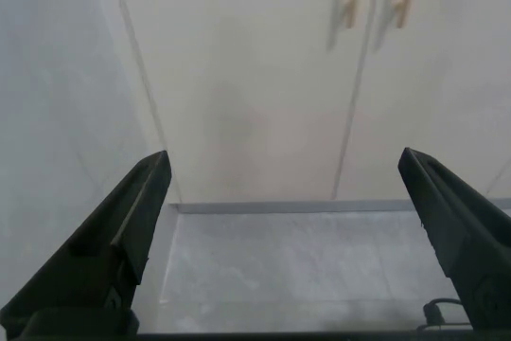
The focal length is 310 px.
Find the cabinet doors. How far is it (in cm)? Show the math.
Position in the image: (274, 95)
Edge pixels: (156, 101), (351, 101)
Apparent span = 351 - 156 = 195 px
Actual span ≈ 37.9 cm
Depth = focal length · actual span / apparent span = 310 · 37.9 / 195 = 60.3 cm
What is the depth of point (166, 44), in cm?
52.5
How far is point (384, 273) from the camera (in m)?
0.79
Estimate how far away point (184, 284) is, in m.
0.77
